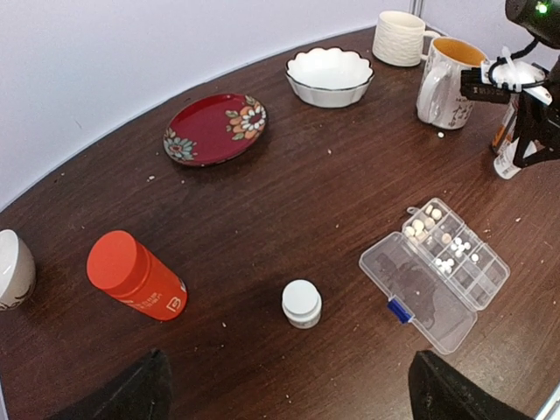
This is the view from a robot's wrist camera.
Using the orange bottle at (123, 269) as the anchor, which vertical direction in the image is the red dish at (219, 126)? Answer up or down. up
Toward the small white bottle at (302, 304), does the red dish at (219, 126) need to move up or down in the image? down
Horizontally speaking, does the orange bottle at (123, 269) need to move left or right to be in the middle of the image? right
